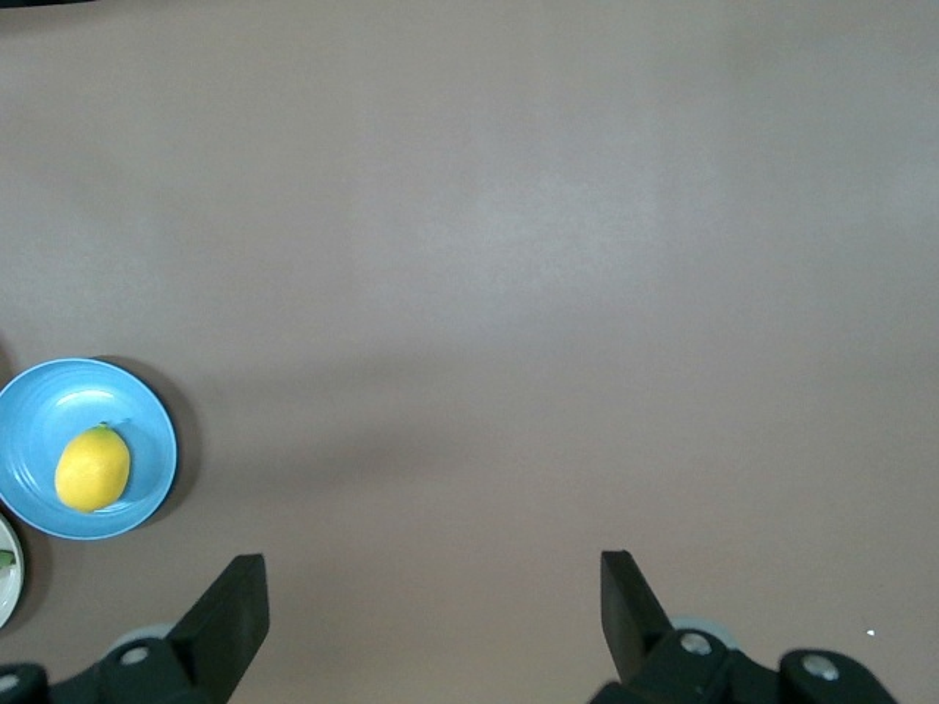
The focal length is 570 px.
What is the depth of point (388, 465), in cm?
63.7
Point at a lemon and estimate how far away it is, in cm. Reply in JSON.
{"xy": [93, 470], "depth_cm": 56.8}
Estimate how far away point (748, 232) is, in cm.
62.2
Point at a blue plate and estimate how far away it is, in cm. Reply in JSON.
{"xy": [63, 396], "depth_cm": 60.9}
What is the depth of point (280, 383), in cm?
62.3
